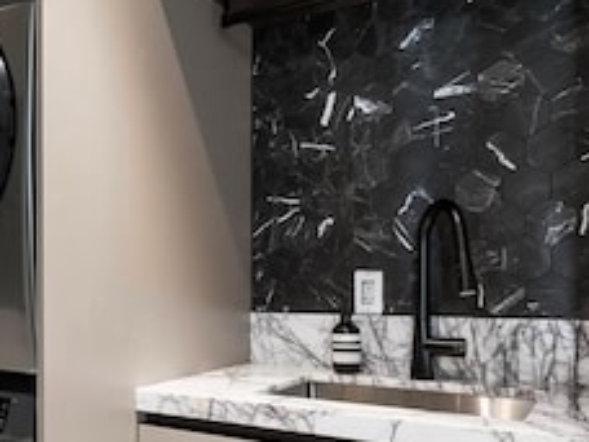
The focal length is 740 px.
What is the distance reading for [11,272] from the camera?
53.8 inches

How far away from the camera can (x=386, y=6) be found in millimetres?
2166

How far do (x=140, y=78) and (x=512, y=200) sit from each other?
3.09 ft

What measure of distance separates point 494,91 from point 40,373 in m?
1.30

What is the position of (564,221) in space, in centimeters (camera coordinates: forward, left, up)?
(194, -60, -2)

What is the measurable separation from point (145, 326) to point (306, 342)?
60cm

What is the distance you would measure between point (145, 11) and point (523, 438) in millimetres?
1215

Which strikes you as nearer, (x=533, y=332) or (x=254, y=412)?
(x=254, y=412)

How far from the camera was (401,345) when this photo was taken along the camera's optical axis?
2.04 m

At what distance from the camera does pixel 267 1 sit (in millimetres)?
2138

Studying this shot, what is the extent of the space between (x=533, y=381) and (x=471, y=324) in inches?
7.6

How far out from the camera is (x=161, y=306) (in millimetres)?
1751

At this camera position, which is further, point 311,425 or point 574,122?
point 574,122

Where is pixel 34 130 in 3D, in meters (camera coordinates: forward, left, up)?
(1.39, 0.50, 0.18)

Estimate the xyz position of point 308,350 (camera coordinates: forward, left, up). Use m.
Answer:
(2.13, -0.03, -0.37)

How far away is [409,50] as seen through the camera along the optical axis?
6.97 feet

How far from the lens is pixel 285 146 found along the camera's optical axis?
7.30 feet

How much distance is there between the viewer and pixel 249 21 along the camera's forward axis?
2.16 m

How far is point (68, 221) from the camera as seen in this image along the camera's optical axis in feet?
4.74

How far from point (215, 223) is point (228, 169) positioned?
0.17 meters
